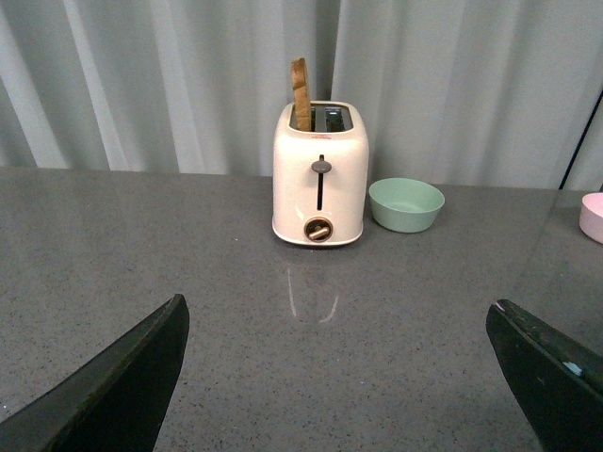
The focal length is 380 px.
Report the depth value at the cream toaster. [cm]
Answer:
approximately 45.6 centimeters
